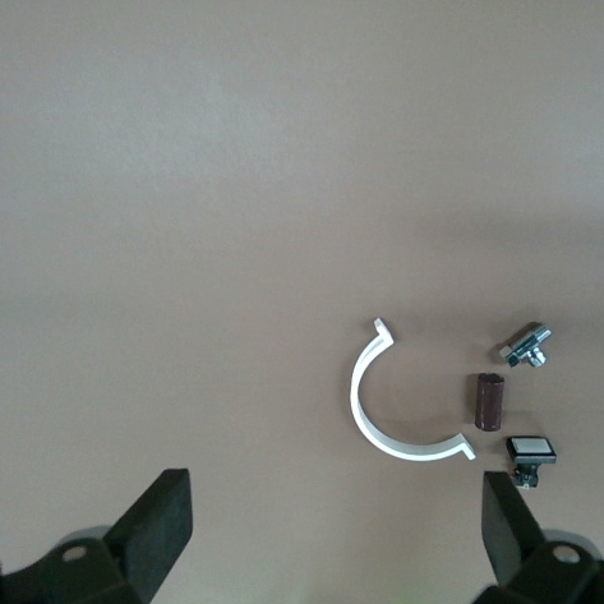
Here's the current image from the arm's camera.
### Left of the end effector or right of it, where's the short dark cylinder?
Right

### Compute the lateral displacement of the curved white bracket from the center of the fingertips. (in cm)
Right by 11.0cm

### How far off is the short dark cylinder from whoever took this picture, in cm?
54.9cm

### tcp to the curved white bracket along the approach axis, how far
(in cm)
40.5cm

